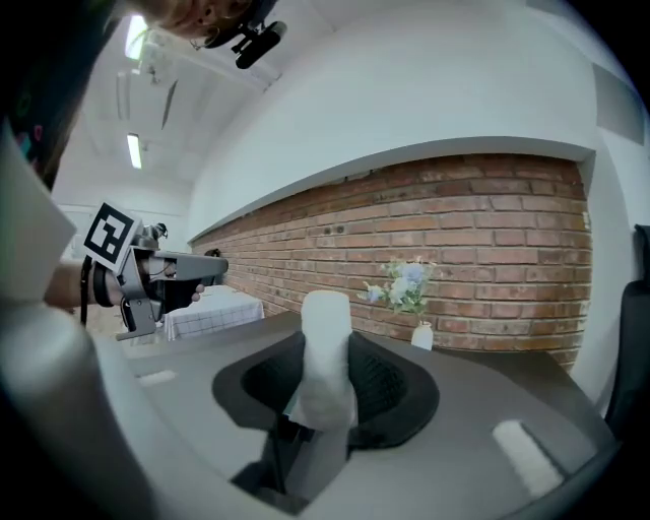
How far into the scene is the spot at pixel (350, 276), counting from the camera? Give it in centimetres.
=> 64.3 centimetres.
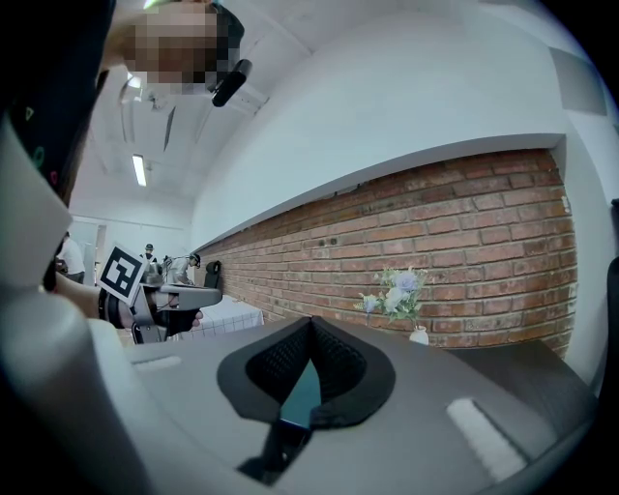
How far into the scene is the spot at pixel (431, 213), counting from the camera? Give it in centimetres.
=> 42.5 centimetres.
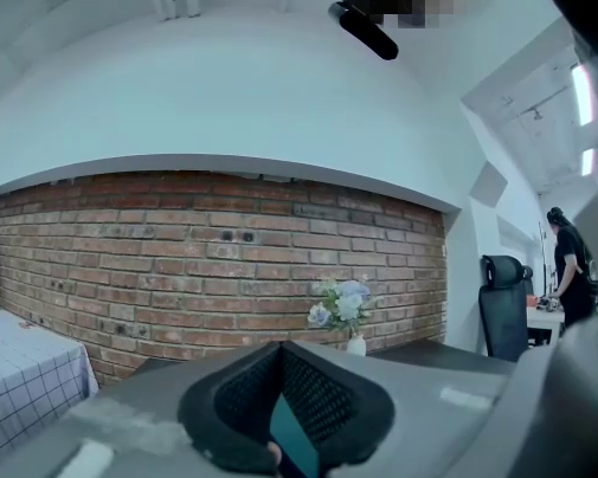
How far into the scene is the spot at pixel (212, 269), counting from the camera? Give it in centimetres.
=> 53.8 centimetres.
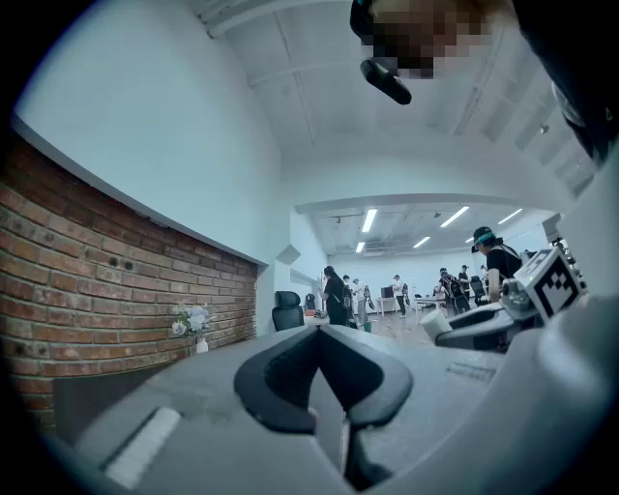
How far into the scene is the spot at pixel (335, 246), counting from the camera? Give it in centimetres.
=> 517.7 centimetres.
